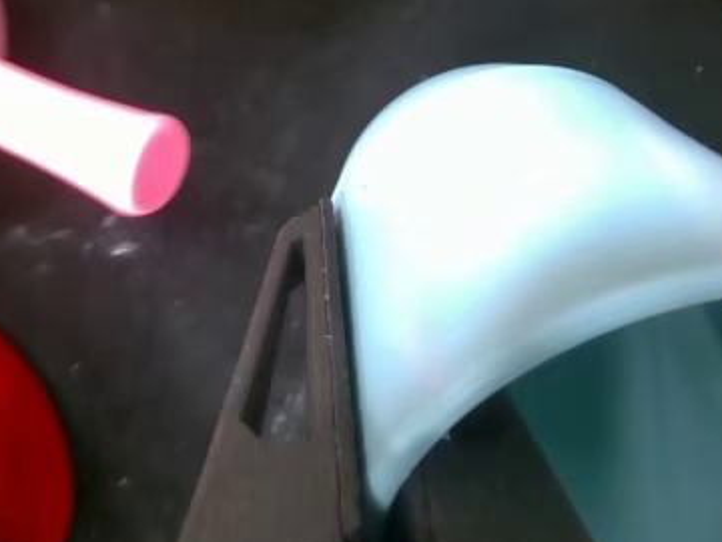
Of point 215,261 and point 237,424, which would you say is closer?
point 237,424

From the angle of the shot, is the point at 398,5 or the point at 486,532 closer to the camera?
the point at 486,532

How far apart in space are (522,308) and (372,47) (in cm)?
12.6

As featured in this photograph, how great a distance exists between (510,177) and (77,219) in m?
0.151

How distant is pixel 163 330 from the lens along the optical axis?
0.206 meters

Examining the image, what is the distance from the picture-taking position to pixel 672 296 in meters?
0.071

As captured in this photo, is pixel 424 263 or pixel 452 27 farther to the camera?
pixel 452 27

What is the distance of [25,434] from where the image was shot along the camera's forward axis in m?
0.193

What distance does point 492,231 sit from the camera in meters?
0.087

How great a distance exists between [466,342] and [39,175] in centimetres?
16.9

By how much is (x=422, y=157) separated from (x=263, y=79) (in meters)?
0.088

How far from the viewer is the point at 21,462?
187 millimetres

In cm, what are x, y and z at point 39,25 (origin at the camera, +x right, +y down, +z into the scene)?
(-9.6, -7.3, 18.5)

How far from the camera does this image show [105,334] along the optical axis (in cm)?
20.8

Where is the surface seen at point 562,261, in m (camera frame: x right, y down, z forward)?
(0.023, -0.001, 0.077)

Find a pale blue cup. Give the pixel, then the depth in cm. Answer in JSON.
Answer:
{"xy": [564, 237], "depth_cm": 8.1}

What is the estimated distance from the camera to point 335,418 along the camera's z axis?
83 mm

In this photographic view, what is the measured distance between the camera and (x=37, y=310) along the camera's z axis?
20.7 centimetres
